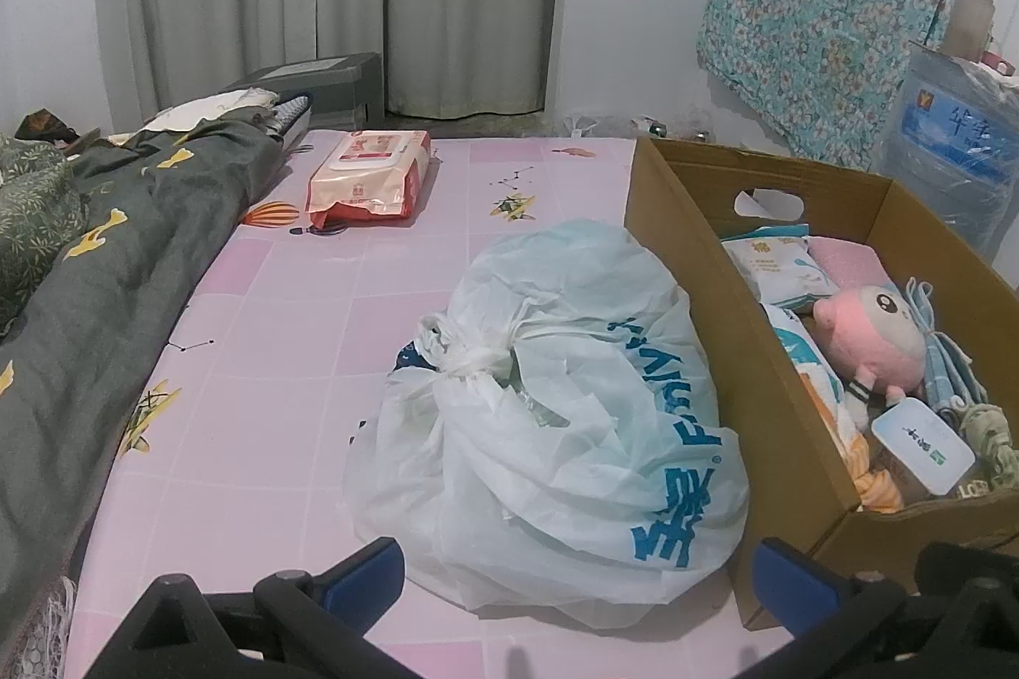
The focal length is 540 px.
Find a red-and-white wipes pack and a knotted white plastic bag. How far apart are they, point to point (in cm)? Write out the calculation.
Red-and-white wipes pack: pixel (374, 175), depth ≈ 47.7 cm
Knotted white plastic bag: pixel (563, 464), depth ≈ 21.9 cm
Gap across the image ≈ 32.4 cm
Depth gap = 47.7 - 21.9 = 25.8 cm
Straight-line distance = sqrt(gap across the image^2 + depth gap^2) = sqrt(32.4^2 + 25.8^2) = 41.4 cm
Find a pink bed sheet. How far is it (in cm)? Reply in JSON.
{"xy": [289, 336], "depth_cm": 37.8}
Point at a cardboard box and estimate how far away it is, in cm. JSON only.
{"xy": [675, 182], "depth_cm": 35.8}
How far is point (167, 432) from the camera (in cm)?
30.2
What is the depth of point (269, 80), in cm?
146.4
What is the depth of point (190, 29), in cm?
152.2
